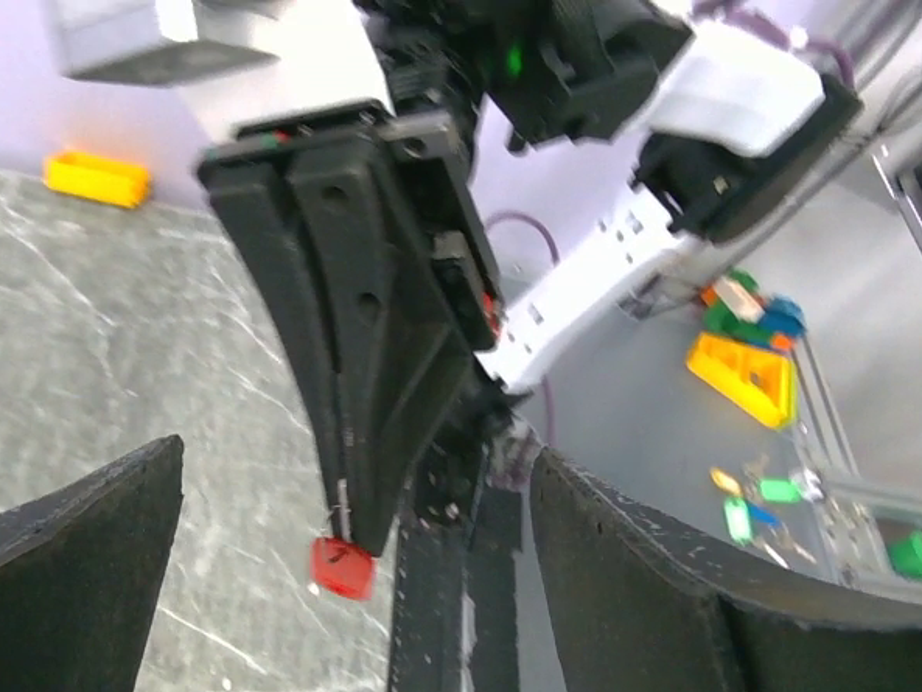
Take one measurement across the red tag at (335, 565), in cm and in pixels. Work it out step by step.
Real size ≈ 2.2 cm
Edge pixels: (310, 557), (372, 578)
Apparent size = √((372 − 310)² + (578 − 557)²) = 65 px
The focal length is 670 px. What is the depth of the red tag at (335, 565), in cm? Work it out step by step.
Distance from the camera = focal length × real size ÷ apparent size = 670 × 2.2 ÷ 65 = 22.7 cm
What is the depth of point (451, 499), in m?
0.677
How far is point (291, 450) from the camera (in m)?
0.677
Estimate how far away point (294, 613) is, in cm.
59.1
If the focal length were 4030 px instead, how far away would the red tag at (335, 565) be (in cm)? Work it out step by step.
Distance from the camera = focal length × real size ÷ apparent size = 4030 × 2.2 ÷ 65 = 136.4 cm
